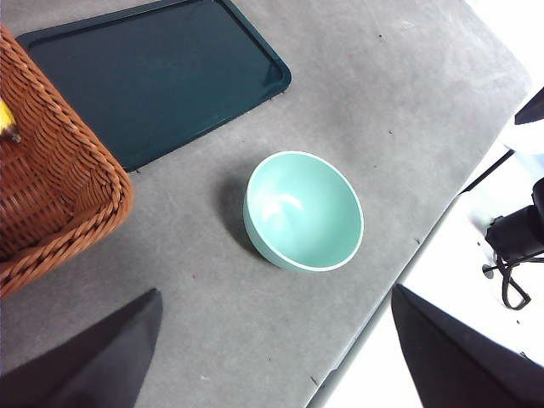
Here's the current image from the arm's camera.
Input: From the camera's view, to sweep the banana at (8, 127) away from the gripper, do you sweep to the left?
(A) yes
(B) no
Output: A
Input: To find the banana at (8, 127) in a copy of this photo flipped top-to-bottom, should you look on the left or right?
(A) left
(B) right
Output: A
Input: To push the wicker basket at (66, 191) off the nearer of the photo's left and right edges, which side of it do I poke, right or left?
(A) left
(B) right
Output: B
